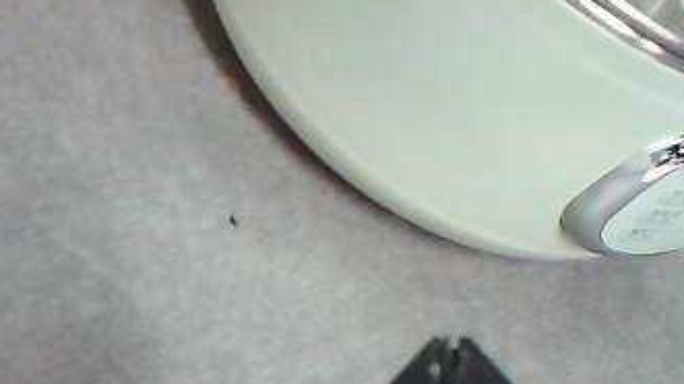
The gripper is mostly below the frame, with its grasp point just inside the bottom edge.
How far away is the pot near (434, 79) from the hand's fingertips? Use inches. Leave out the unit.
5.9

